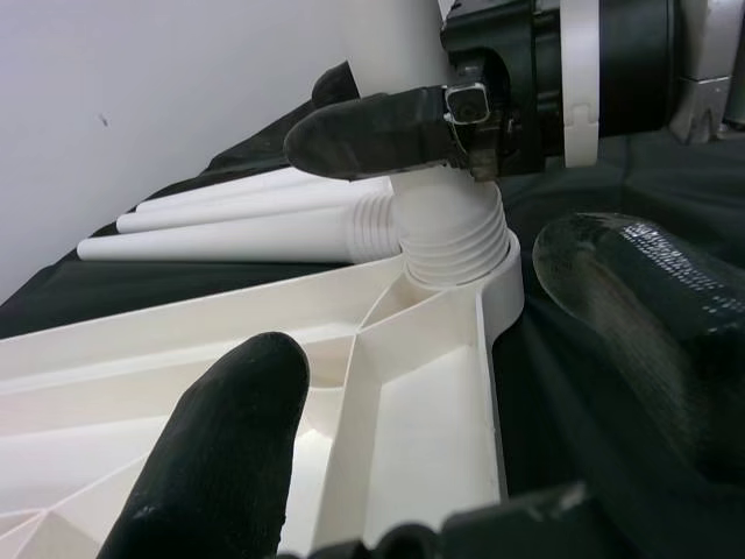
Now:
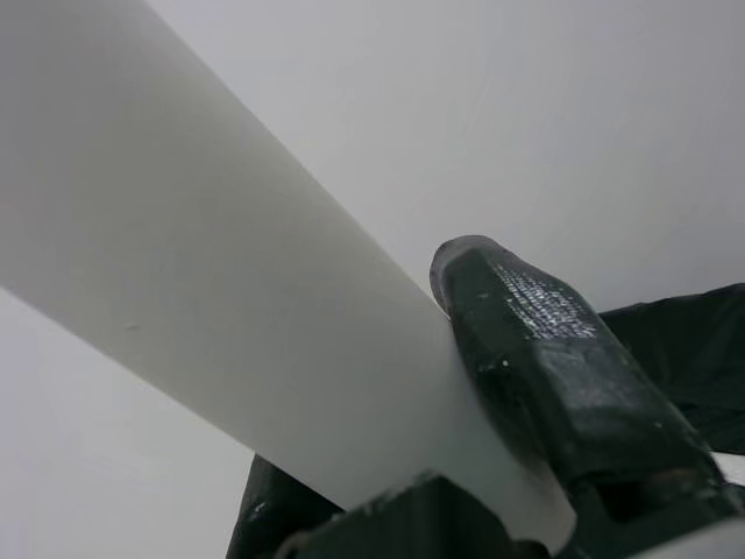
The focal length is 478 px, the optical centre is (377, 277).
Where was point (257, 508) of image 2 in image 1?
on the gripper
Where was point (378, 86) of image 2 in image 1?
out of view
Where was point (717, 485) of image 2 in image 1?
on the gripper
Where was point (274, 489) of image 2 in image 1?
on the gripper
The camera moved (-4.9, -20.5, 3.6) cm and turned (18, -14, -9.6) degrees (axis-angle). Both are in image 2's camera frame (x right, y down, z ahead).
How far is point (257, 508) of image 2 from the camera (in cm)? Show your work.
Same point in image 1: it moves with the camera, so can't triangulate
Depth ≈ 6.4 cm
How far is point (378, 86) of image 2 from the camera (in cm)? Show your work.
Same point in image 1: out of view, so can't triangulate
Depth ≈ 44.3 cm
